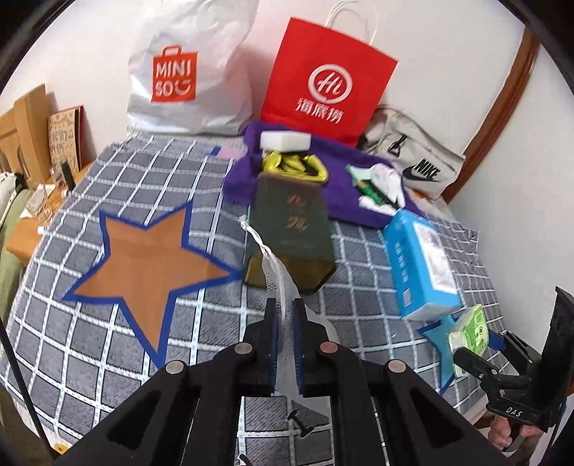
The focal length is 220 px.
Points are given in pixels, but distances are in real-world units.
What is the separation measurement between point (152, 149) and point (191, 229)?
7.76 inches

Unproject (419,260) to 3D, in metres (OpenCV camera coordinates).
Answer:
(0.176, 0.014, 0.246)

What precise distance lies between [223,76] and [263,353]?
36.4 centimetres

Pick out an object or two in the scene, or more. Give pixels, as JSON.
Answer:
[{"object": "grey checked bedspread", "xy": [108, 358]}, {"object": "white mesh drawstring pouch", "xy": [283, 283]}]

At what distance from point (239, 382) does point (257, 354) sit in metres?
0.014

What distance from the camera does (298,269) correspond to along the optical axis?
0.643 feet

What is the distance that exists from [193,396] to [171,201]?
0.820 ft

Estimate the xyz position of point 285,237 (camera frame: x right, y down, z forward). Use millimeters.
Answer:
(2, -10, 191)

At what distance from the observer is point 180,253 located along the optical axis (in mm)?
213

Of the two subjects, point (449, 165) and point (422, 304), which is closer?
point (422, 304)

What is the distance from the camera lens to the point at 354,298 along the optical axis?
0.250 meters

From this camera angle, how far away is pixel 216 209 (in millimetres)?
257

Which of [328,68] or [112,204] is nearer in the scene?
[112,204]

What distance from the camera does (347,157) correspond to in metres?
0.440

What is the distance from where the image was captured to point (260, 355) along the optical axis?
7.7 cm

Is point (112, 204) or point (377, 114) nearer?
point (112, 204)

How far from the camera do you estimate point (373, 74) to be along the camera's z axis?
0.996ft

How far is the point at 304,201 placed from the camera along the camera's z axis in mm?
228
